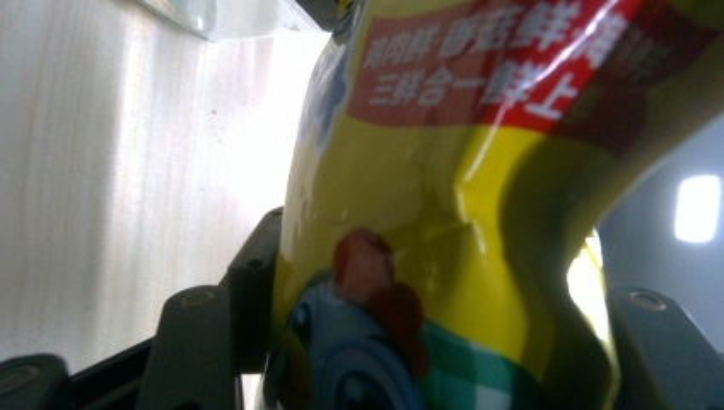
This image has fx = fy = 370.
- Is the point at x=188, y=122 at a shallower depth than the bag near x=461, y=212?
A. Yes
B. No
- B
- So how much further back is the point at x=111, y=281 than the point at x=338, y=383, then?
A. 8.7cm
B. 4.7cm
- A
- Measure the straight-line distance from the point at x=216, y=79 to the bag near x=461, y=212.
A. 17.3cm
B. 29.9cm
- A
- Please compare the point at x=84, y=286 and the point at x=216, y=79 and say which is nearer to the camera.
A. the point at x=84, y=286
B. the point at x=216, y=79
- A
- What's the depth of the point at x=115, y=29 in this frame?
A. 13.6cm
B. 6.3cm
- A
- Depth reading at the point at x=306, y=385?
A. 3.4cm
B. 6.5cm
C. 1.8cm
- B
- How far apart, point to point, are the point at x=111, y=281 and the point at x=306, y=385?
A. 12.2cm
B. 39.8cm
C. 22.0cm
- A
